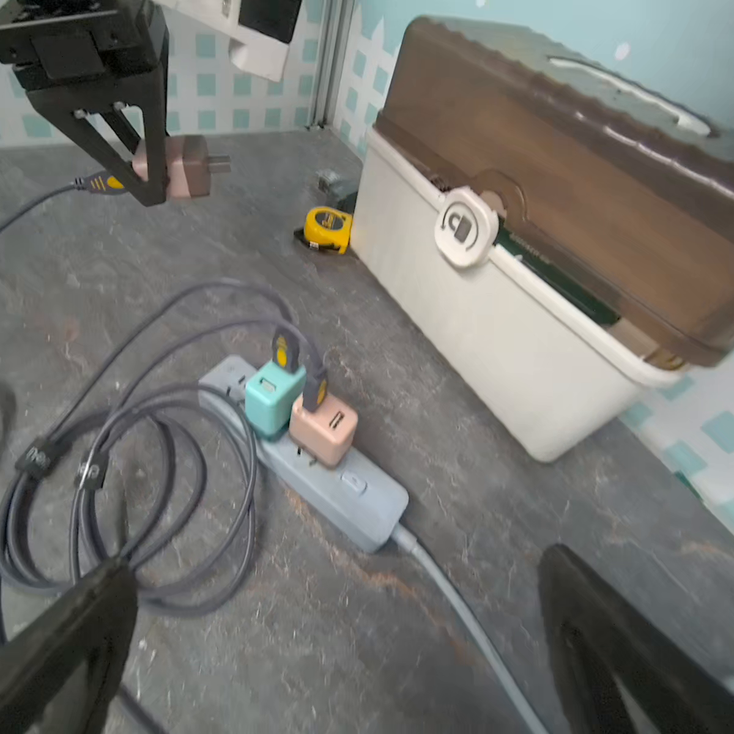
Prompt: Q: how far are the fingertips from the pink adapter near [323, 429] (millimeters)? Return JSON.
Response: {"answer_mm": 164}

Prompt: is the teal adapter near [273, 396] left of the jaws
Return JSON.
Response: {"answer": true}

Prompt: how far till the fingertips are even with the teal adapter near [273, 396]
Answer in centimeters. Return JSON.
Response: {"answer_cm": 16.3}

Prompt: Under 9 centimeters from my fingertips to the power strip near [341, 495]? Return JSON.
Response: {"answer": false}

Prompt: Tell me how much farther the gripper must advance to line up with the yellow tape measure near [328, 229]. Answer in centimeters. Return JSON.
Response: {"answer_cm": 42.4}

